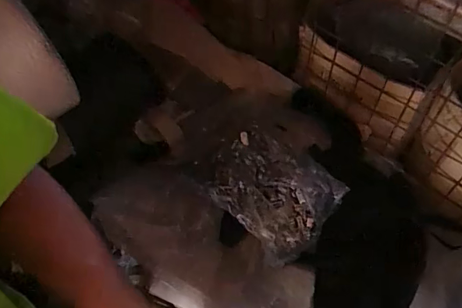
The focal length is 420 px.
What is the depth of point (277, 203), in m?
0.695
